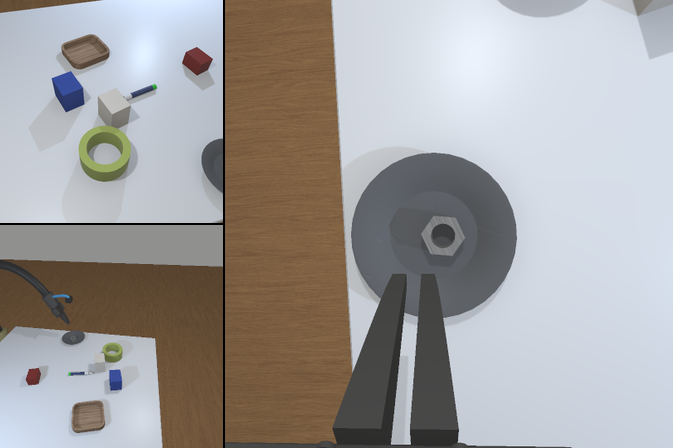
Prompt: I want to know how far the plate at (410, 210) is from the nut at (439, 249). Round it.
Response: 0.05m

Prompt: Depth of the plate at (410, 210) from the viewer?
a: 1.01m
b: 0.26m
c: 1.97m
d: 0.51m
Response: b

Prompt: Can you tell how far pixel (493, 187) is from the camera?
a: 0.51m
b: 1.05m
c: 0.25m
Response: c

Prompt: If I drew a straight line from pixel (437, 240) to pixel (373, 240), how long would it be?
a: 0.04m
b: 0.06m
c: 0.02m
d: 0.01m
Response: b

Prompt: Please compare pixel (254, 359) and the nut at (439, 249) and say which is nearer to the camera.
a: pixel (254, 359)
b: the nut at (439, 249)
Response: b

